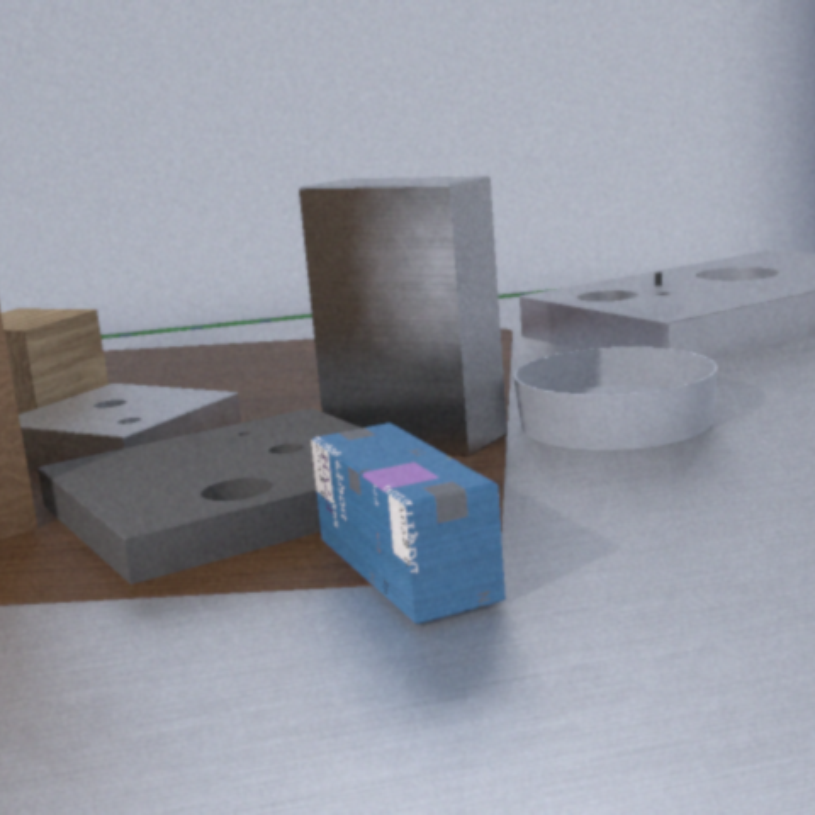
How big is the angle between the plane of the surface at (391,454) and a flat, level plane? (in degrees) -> 0°
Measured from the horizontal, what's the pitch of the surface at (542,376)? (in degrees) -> 85°
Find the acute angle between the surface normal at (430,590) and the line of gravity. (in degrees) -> 90°
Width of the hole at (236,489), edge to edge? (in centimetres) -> 2 centimetres
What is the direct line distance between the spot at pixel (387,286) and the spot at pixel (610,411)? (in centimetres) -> 10 centimetres
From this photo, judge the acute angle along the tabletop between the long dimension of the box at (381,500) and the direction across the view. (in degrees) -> 67°
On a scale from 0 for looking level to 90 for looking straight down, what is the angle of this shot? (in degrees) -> 15°
